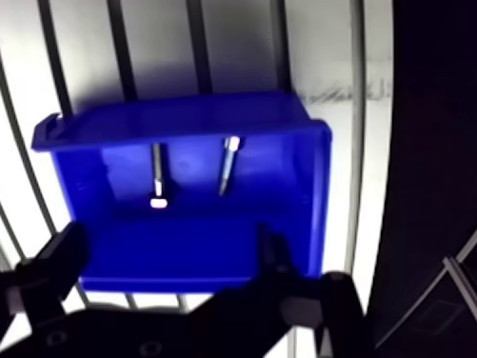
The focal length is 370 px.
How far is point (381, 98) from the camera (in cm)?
22.6
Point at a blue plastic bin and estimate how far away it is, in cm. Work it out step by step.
Pixel: (179, 248)
Opposite edges: (177, 99), (195, 291)
Size in pixels = sqrt((195 - 177)^2 + (291 - 99)^2) = 193 px
Actual size: about 11.7 cm
Distance = focal length * actual size / size in pixels = 370 * 11.7 / 193 = 22.4 cm
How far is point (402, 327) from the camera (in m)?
1.721
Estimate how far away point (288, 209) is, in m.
0.260
